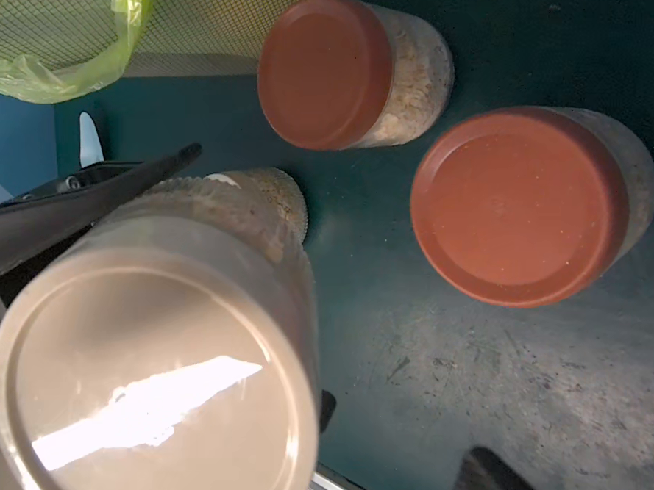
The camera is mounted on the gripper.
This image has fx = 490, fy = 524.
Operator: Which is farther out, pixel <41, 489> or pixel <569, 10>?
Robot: pixel <569, 10>
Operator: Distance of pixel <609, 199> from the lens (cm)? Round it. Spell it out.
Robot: twenty-two centimetres
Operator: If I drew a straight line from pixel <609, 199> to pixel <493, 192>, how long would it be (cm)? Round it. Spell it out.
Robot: four centimetres
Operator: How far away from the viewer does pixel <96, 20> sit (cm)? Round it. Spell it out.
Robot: twenty-three centimetres
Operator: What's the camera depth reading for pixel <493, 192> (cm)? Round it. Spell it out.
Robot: twenty-four centimetres
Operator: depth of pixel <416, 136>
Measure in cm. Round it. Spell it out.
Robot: thirty-six centimetres
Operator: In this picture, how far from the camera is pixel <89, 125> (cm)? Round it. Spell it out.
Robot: sixty-two centimetres
